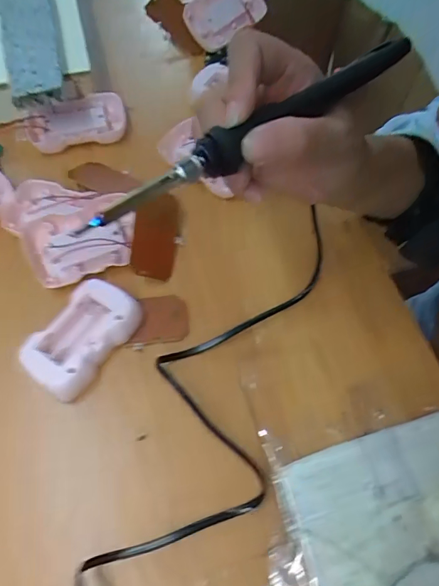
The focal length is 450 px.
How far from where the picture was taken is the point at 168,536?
0.892 ft

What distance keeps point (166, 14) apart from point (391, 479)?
49.0 centimetres

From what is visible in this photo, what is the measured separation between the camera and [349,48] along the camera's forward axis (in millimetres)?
1041

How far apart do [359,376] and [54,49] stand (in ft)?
1.227

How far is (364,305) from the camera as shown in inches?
14.16

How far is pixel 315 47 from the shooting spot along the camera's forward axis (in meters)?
1.014

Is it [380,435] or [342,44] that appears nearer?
[380,435]

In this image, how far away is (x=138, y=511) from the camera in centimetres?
28.1

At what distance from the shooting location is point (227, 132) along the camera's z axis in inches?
8.49

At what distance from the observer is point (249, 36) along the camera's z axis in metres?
0.217

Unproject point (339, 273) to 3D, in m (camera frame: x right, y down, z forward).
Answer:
(0.101, -0.017, 0.376)

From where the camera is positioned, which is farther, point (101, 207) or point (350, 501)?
point (101, 207)

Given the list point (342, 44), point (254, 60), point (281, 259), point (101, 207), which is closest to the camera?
point (254, 60)

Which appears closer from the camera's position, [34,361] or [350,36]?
[34,361]

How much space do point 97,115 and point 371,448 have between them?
0.368 metres

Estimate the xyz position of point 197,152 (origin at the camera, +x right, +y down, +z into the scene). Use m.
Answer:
(-0.011, -0.068, 0.217)

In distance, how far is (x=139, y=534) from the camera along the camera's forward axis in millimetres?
275

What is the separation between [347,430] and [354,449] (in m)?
0.013

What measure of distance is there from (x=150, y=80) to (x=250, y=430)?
0.364 meters

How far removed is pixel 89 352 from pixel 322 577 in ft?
0.659

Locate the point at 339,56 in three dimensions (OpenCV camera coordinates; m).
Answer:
(0.279, -0.549, 1.038)

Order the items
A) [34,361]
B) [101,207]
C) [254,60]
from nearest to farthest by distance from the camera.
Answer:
[254,60]
[34,361]
[101,207]

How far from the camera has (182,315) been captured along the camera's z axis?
34.2cm
